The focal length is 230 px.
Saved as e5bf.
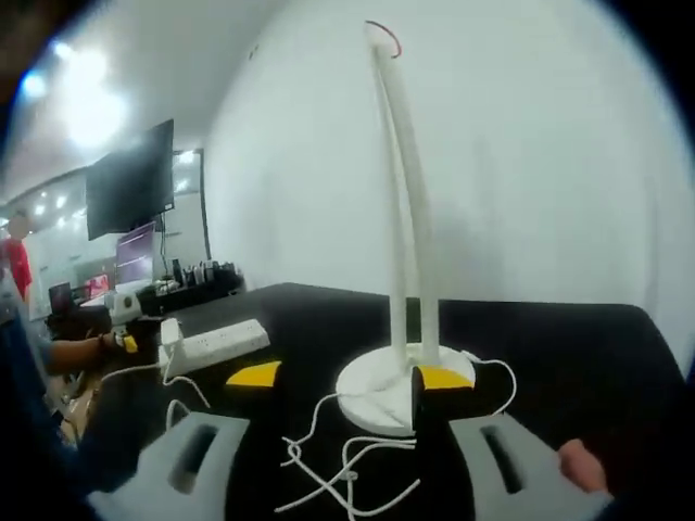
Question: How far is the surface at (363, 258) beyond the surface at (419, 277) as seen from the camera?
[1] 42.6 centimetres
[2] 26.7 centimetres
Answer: 1

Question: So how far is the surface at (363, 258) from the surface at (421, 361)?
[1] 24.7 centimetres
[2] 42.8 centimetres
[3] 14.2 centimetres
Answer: 2

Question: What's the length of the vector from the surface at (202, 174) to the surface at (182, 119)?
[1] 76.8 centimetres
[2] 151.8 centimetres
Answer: 1

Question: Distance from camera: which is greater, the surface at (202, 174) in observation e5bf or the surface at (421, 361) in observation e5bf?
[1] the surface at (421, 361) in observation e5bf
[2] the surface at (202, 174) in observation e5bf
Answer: 2

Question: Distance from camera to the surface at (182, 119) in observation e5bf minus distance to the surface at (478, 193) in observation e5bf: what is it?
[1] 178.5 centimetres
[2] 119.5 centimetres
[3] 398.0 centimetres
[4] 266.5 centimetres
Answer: 2

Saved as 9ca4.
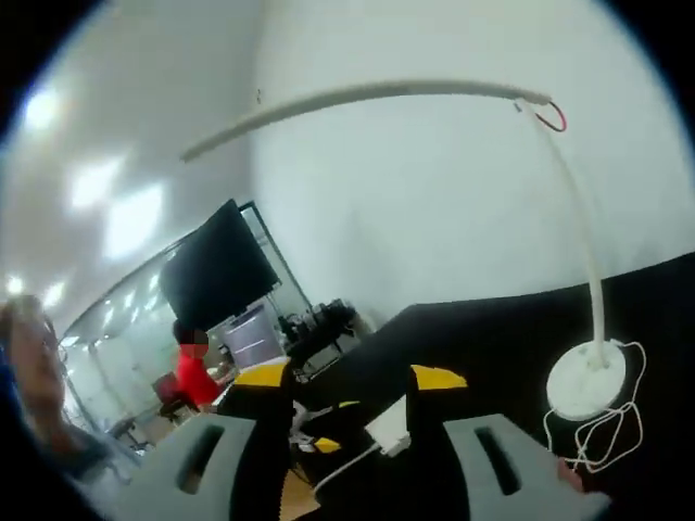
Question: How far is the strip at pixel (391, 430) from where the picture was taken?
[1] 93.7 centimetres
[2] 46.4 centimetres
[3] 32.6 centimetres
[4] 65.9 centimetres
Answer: 3

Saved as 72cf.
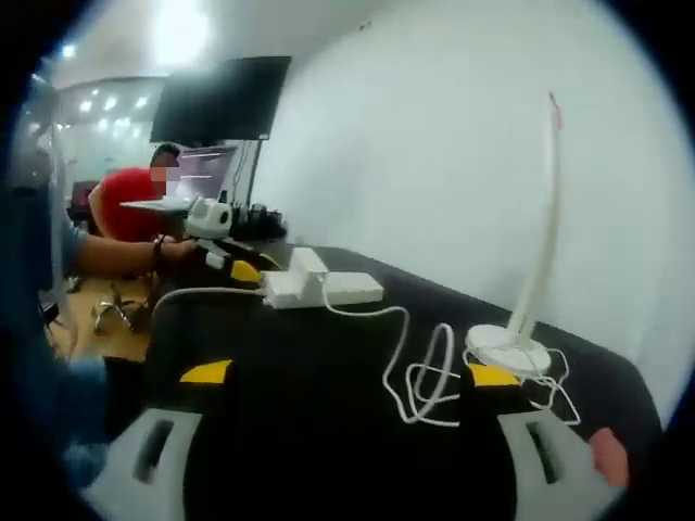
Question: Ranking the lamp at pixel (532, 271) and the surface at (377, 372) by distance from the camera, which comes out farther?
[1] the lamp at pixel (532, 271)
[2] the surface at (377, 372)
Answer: 1

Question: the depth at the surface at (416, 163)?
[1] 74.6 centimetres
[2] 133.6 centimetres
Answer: 1

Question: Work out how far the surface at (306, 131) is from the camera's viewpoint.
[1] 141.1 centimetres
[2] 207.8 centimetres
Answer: 1

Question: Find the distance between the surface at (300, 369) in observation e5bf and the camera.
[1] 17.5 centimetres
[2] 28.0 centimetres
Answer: 2

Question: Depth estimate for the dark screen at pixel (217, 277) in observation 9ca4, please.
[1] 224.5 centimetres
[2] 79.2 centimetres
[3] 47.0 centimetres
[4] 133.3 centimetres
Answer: 2

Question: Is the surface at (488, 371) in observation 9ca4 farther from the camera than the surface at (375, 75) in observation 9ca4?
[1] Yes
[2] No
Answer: 2

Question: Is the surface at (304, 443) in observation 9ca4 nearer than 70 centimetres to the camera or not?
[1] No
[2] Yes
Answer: 2

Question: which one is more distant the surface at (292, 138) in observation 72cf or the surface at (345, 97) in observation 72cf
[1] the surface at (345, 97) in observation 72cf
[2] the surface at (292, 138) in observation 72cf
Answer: 2

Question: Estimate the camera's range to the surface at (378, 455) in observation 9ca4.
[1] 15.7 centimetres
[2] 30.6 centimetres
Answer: 2

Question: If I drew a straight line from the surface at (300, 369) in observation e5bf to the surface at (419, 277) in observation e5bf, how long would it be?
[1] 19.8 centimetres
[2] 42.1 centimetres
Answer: 1

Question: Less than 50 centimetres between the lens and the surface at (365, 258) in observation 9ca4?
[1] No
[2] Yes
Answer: 1

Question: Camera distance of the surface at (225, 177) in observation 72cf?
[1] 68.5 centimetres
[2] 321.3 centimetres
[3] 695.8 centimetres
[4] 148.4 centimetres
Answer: 1

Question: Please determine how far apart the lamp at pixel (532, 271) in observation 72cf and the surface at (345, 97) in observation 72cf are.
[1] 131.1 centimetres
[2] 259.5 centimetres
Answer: 1

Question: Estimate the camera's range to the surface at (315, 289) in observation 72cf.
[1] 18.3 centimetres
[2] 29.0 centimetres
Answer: 2

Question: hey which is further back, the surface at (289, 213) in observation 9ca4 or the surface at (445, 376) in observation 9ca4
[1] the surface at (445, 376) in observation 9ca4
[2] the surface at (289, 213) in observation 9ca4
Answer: 2

